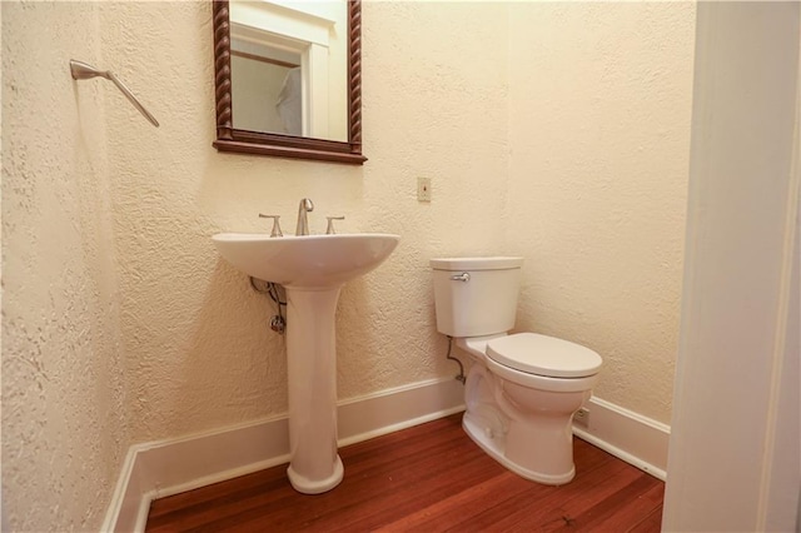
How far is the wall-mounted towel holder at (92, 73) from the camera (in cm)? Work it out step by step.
Opposite edges: (69, 71), (159, 124)
Real size ≈ 21.0 cm
Size in the image = √((159 - 69)² + (124 - 71)²) = 104 px
Focal length ≈ 360 px
Depth = focal length · real size / size in the image = 360 · 21.0 / 104 = 72.7 cm
